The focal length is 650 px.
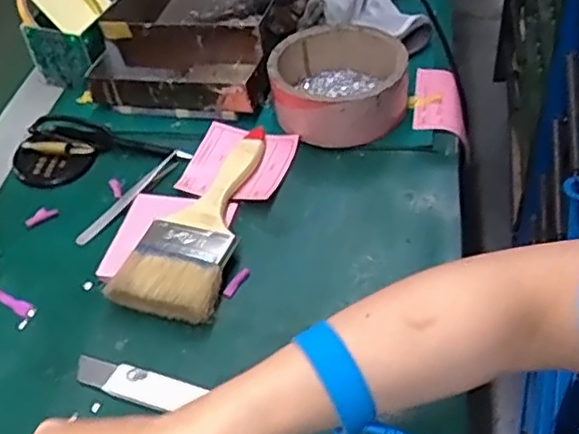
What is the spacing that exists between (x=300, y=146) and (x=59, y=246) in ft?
0.700

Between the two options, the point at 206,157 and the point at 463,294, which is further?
the point at 206,157

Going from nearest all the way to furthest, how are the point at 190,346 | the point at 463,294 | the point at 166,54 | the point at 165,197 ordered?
the point at 463,294, the point at 190,346, the point at 165,197, the point at 166,54

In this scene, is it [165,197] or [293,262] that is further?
[165,197]

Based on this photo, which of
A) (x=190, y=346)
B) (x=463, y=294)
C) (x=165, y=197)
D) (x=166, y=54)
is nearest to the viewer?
(x=463, y=294)

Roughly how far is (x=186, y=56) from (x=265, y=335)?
30.2 centimetres

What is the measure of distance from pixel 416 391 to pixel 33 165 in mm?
405

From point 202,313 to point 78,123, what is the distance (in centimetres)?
25.7

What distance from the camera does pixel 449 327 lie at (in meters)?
0.313

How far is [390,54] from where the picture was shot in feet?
1.926

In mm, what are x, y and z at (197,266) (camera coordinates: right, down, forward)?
(-65, 35, 471)

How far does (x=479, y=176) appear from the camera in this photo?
1329 millimetres

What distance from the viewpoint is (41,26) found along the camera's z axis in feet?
2.150

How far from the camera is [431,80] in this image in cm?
60.8

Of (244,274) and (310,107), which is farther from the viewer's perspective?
(310,107)

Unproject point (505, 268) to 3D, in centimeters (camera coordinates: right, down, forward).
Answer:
(11.0, 2.6, 32.5)

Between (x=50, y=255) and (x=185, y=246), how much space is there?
0.117m

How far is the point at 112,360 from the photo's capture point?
451 mm

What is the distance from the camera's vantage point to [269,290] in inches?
18.73

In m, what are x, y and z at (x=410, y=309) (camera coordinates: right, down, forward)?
(0.061, 0.046, 0.322)

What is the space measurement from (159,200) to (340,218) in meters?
0.148

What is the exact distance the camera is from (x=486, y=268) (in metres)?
0.328

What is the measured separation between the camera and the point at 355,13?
0.675m
